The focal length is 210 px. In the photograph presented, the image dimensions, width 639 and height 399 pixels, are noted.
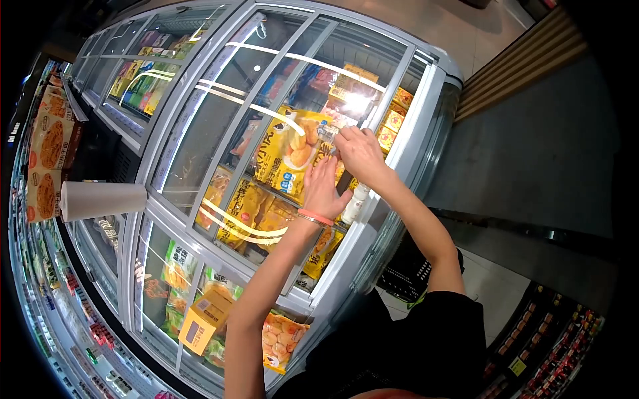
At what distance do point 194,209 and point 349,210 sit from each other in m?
0.524

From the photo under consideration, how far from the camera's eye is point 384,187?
33.8cm

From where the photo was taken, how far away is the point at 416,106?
0.430 meters

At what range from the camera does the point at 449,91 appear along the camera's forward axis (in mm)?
565

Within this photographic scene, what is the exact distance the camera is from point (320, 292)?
0.468m

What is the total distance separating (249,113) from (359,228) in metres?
0.689

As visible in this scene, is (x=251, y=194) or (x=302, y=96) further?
(x=302, y=96)

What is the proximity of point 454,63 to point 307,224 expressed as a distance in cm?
65.3

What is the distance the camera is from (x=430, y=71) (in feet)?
1.397

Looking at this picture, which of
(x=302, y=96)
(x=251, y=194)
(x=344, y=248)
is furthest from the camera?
(x=302, y=96)

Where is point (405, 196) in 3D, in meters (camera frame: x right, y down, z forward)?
(0.156, -0.004, 0.332)

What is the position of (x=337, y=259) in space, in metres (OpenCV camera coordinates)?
(0.050, 0.142, 0.466)

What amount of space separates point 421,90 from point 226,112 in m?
0.682

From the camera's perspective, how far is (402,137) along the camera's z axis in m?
0.438

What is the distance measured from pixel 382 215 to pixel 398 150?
15.6 cm

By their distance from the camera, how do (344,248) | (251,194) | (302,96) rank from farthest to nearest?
(302,96) > (251,194) > (344,248)

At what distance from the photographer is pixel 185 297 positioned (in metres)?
0.699

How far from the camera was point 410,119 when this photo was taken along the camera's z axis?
436 millimetres

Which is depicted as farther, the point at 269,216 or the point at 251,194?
the point at 269,216

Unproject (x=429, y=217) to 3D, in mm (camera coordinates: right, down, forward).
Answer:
(204, 33, 326)

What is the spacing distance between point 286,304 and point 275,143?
53.7 centimetres

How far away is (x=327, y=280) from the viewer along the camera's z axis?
471 millimetres
